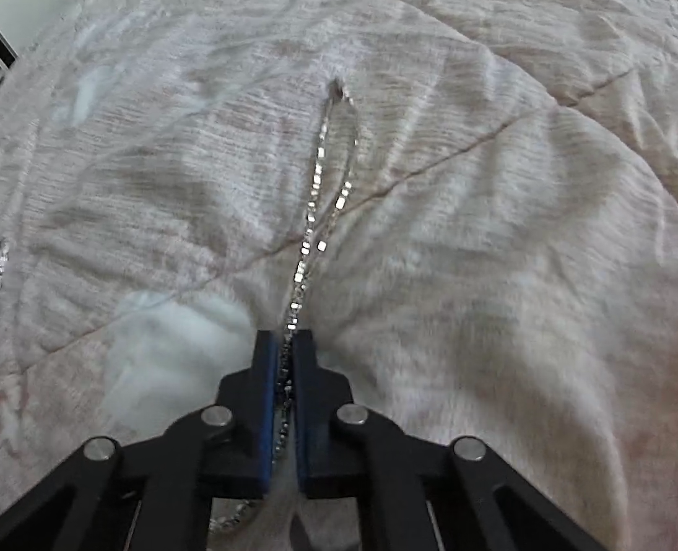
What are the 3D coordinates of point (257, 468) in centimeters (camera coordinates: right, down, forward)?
(-1.4, 3.8, 6.6)

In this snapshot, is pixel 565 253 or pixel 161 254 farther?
pixel 161 254

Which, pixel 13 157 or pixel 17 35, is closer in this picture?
pixel 13 157

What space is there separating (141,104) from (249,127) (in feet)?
0.312

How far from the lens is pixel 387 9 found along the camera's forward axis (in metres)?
0.186

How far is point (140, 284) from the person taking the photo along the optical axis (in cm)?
13.5

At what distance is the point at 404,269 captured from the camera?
0.116 m

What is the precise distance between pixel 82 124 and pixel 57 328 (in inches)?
6.19

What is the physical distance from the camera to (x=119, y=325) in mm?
128

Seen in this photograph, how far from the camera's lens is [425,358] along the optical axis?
10.3 centimetres

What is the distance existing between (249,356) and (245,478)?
5.4cm

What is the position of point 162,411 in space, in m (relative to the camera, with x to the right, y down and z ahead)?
(-0.056, 0.046, 0.110)

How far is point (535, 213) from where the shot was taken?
111 mm

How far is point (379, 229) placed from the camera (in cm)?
12.3

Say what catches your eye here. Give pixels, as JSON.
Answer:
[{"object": "long silver necklace", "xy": [320, 171]}]

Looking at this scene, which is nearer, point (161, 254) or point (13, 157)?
point (161, 254)

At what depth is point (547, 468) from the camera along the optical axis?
0.080 m

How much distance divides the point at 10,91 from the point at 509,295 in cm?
69.2
